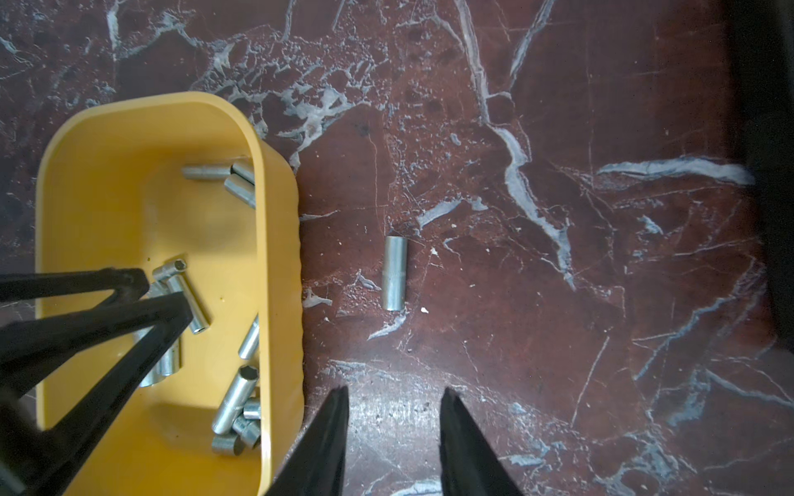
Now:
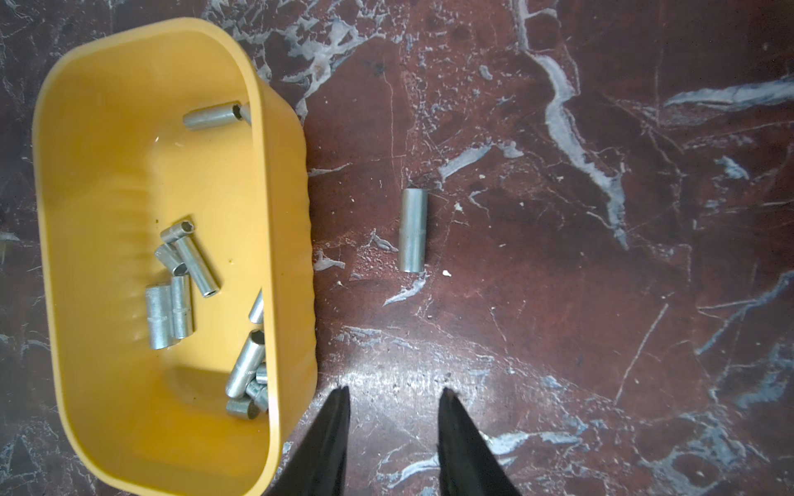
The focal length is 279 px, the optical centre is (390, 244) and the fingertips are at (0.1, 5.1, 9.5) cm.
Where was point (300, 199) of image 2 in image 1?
[293, 243]
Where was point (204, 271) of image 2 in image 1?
[195, 308]
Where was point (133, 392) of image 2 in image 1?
[114, 432]
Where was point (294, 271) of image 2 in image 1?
[286, 311]
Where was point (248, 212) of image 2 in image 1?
[240, 253]
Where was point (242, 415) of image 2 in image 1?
[227, 451]
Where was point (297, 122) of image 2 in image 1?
[290, 173]
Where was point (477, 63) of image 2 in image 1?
[448, 131]
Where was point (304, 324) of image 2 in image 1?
[294, 359]
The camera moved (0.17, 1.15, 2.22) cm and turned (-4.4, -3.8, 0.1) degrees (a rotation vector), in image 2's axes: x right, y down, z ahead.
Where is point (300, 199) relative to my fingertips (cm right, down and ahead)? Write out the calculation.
Same point in image 1: (293, 243)
Lens distortion: small, but non-square pixels can throw off triangulation
Depth by eye ≈ 17.9 cm
Right of the camera ≈ -5.8 cm
Down from the camera ≈ -2.7 cm
From the fingertips = (right, down, depth) - fingertips = (-5.8, -2.7, 17.9) - (0.1, 5.1, 9.5) = (-5.9, -7.8, 8.4) cm
If I closed now, would that point be between the fingertips? no
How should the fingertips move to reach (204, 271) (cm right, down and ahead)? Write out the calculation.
Same point in image 1: (195, 308)
Lens distortion: small
Corrected for the turn = (195, 308) rotated by (4.4, 3.8, -0.1) degrees = (224, 284)
Disparity in x = 224 - 204 = 20 px
Pixels from centre = 224 - 390 = -166 px
Depth = (focal length · move right - pixels from centre · move ahead) / disparity = (279 · 0.17 - (-166) · 2.22) / 20 = (47.43 - (-368.52)) / 20 = 415.95 / 20 = 20.8 cm
Right of the camera = (x - centre x) · depth / focal length = (204 - 390) · 20.8 / 279 = -13.9 cm
Down from the camera = (y - centre y) · depth / focal length = (271 - 244) · 20.8 / 279 = 2.0 cm
From the fingertips = (right, down, depth) - fingertips = (-13.9, 2.0, 20.8) - (0.1, 5.1, 9.5) = (-14.0, -3.1, 11.3) cm
If I closed now, would that point be between the fingertips? no
